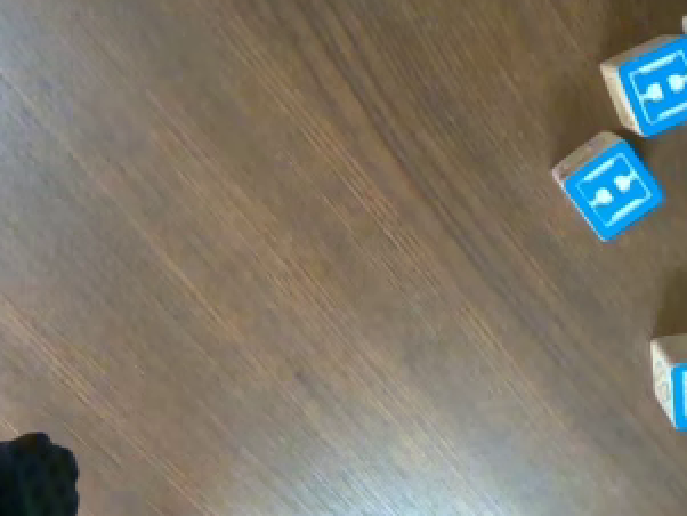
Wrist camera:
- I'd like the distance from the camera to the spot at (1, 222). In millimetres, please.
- 346 mm
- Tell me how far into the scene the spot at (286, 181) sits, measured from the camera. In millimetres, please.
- 324 mm
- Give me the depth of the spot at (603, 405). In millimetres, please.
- 337 mm
